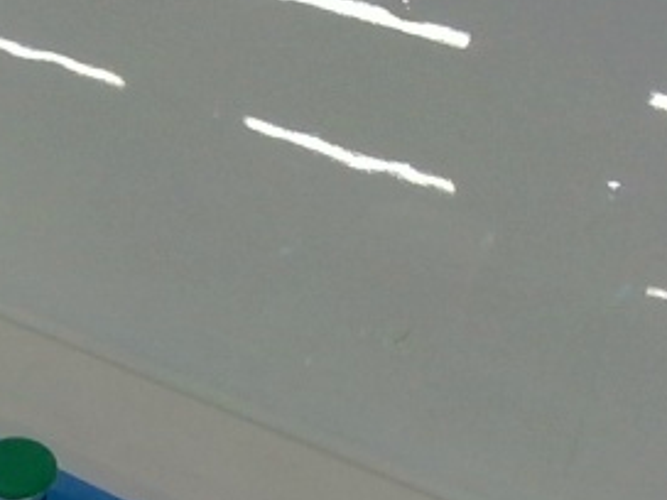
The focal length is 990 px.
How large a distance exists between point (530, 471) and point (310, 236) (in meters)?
0.193

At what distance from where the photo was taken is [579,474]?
1.912 feet

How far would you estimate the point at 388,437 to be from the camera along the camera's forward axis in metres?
0.603

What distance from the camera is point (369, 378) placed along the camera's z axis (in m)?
0.605

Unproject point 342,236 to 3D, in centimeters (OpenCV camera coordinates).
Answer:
(0.4, -0.7, 60.4)

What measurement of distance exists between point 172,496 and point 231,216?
0.180 metres

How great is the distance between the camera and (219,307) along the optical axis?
24.51 inches

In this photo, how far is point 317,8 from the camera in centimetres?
59.8

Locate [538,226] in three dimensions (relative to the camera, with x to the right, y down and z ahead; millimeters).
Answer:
(115, -11, 580)

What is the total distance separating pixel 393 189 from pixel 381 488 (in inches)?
7.00

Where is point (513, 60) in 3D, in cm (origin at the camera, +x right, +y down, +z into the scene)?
(9.8, -10.3, 57.6)

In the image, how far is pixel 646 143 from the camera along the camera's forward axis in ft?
1.856

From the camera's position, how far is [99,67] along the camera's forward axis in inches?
24.83

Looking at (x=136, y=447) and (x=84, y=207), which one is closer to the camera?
(x=136, y=447)

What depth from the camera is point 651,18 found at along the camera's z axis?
56.0 cm

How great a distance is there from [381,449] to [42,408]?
0.683ft

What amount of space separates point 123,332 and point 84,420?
8.1cm

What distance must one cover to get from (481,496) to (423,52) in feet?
0.863

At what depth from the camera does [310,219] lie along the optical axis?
1.994 feet
